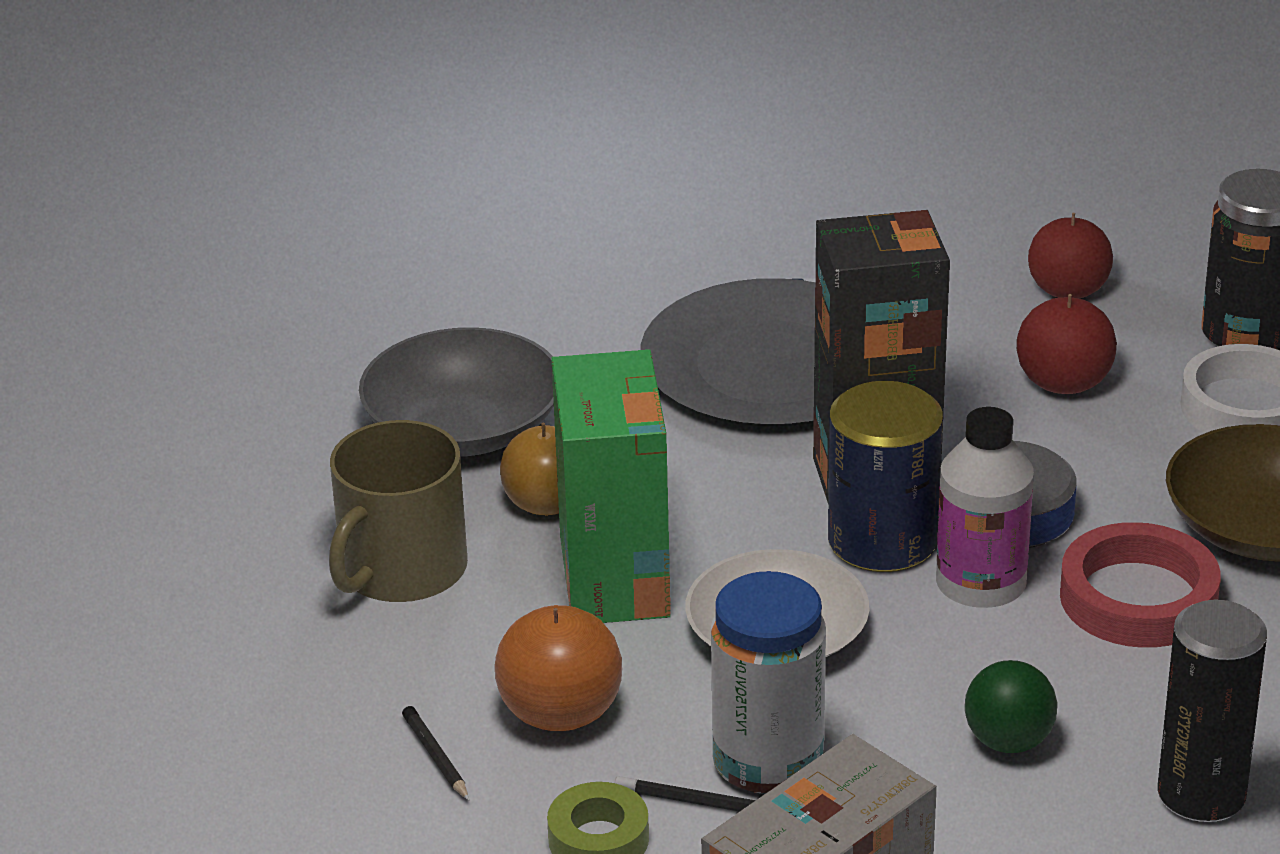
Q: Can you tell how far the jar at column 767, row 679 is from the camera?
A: 1.72 metres.
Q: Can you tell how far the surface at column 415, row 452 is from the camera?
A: 1.97 metres.
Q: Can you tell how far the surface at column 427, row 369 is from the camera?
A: 2.14 metres.
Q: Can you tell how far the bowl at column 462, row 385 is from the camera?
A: 2.14 metres.
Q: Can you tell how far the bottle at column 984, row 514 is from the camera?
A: 1.88 metres.
